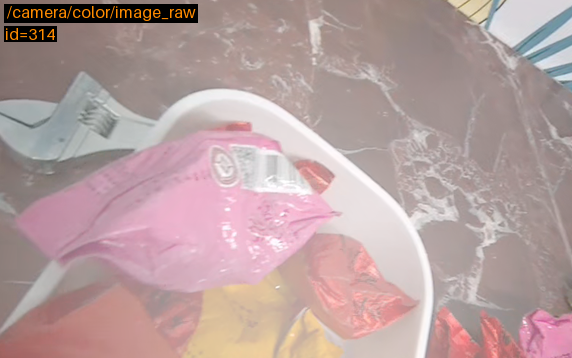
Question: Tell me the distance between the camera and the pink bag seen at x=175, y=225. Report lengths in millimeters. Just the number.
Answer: 161

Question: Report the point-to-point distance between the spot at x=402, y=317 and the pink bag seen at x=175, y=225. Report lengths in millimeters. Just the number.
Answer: 153

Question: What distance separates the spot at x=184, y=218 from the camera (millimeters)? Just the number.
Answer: 164

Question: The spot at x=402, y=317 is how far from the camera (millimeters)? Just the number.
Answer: 262

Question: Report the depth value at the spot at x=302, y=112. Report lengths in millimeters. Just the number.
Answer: 368

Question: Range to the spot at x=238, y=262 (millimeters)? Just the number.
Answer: 189

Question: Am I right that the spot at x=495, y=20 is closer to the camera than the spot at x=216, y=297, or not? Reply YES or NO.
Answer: NO

